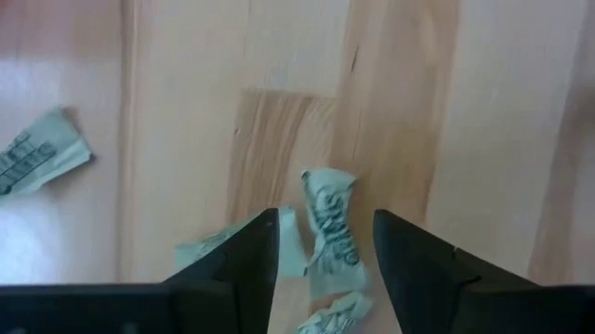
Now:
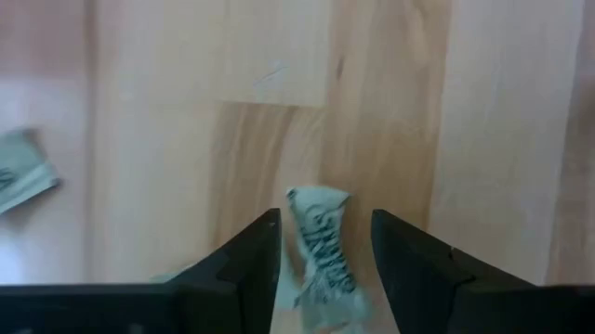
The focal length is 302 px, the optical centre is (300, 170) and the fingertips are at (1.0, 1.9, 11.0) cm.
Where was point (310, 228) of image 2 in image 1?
[320, 207]
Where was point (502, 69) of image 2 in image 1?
[504, 69]
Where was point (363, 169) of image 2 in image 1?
[371, 155]
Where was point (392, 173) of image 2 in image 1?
[397, 161]
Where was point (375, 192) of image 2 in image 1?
[380, 177]
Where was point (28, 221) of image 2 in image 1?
[65, 191]
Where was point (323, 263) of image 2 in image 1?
[332, 238]
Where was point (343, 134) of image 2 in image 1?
[353, 122]
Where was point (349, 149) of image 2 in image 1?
[358, 137]
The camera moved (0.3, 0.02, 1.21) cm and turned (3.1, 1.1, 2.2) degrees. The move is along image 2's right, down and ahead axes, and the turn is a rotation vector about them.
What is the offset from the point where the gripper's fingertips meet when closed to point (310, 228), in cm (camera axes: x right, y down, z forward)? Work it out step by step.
Match in image 1: (320, 207)
Lens distortion: small
Corrected for the turn = (320, 207) rotated by (-3.1, -1.1, -2.2) degrees = (316, 223)
Parallax in x = 316 - 310 = 6 px, too small to triangulate
Estimated depth ~ 11.4 cm
Right of the camera = (x - centre x) * depth / focal length = (310 - 300) * 11.4 / 302 = 0.4 cm
Down from the camera = (y - centre y) * depth / focal length = (228 - 170) * 11.4 / 302 = 2.2 cm
Offset = (right, down, depth) - fingertips = (0.4, 2.2, 11.4) - (1.0, 1.9, 11.0) = (-0.6, 0.3, 0.4) cm
Between the fingers? yes
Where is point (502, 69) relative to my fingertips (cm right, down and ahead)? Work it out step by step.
Match in image 1: (504, 69)
Lens distortion: small
Corrected for the turn = (504, 69) rotated by (-3.1, -1.1, -2.2) degrees = (489, 81)
Parallax in x = 489 - 502 = -13 px
Pixels from centre = 489 - 300 = 189 px
Depth = (focal length * move right - pixels from centre * move ahead) / parallax = (302 * 0.3 - 189 * 1.21) / (-13) = (90.6 - 228.69) / (-13) = -138.09 / (-13) = 10.6 cm
Right of the camera = (x - centre x) * depth / focal length = (502 - 300) * 10.6 / 302 = 7.1 cm
Down from the camera = (y - centre y) * depth / focal length = (69 - 170) * 10.6 / 302 = -3.5 cm
Offset = (right, down, depth) - fingertips = (7.1, -3.5, 10.6) - (1.0, 1.9, 11.0) = (6.1, -5.4, -0.4) cm
Between the fingers? no
